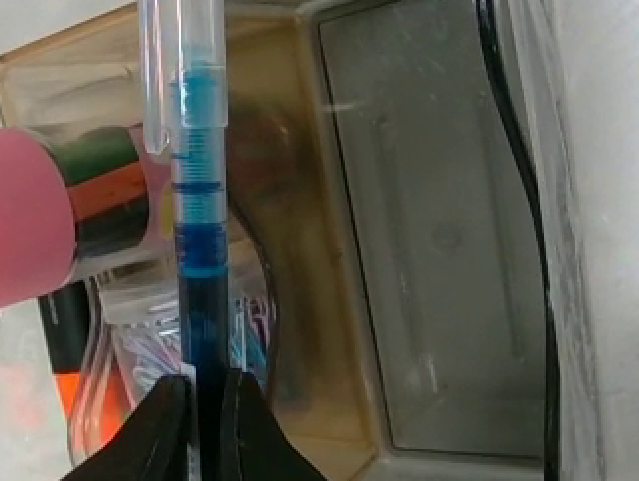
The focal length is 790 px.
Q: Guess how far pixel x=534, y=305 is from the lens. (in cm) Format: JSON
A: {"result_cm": 22.8}
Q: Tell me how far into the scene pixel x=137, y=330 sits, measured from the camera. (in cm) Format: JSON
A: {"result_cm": 24.0}
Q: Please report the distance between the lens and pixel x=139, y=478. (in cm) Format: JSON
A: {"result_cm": 9.6}
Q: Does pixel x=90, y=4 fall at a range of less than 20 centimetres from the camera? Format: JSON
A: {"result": false}
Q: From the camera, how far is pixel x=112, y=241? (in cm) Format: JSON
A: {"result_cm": 19.8}
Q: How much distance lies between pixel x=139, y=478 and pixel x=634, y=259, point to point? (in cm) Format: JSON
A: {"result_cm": 15.9}
